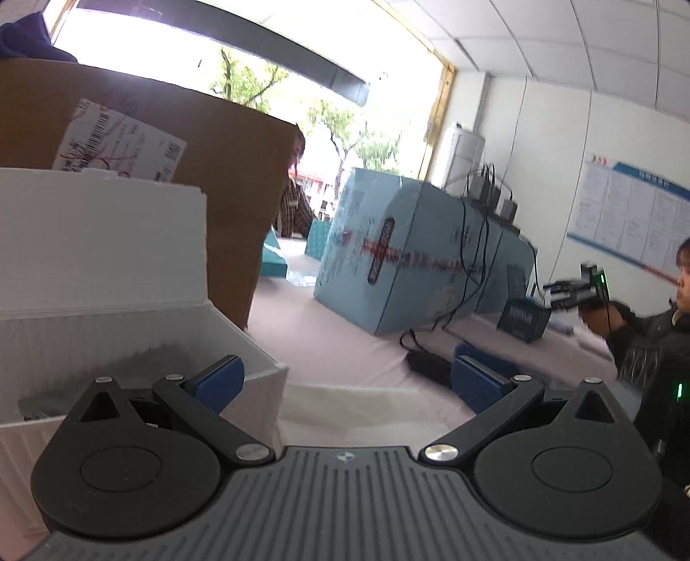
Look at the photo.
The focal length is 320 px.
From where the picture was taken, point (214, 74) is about 2.84 metres away.
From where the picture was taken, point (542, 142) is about 2.28 metres away.
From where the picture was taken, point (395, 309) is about 0.59 metres away.
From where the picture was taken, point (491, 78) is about 2.57 metres away.
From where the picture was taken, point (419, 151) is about 3.15 metres away.
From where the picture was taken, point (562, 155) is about 2.16 metres away.
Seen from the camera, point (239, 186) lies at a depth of 0.35 metres.
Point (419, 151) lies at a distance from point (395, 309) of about 3.00 metres.
